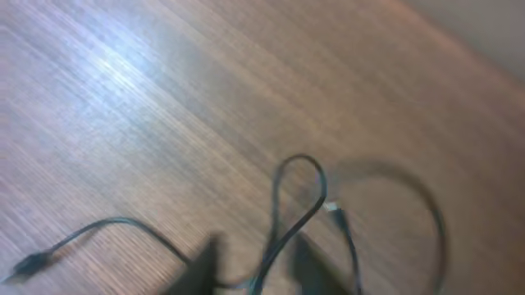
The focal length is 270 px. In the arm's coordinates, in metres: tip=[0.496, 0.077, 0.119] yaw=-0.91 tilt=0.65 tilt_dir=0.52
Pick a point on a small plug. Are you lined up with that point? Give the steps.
Small plug: pixel (35, 262)
Going straight down, the gripper lands at: (243, 221)
Error right in the image ≈ -0.161 m
Error up in the image ≈ -0.032 m
Image right, in the arm's axes = (cos(yaw), sin(yaw)) = (cos(-0.91), sin(-0.91)) = (0.614, -0.790)
Image up, in the arm's axes = (-sin(yaw), cos(yaw)) = (0.790, 0.614)
Move = error right × image right + error up × image up = -0.161 × (0.614, -0.790) + (-0.032) × (0.790, 0.614) = (-0.124, 0.108) m
New position = tip + move = (0.496, 0.077) + (-0.124, 0.108) = (0.372, 0.185) m
Length of the move = √((-0.124)² + 0.108²) = 0.164 m
Lined up (within 0.02 m)? 0.164 ≥ 0.02, so no
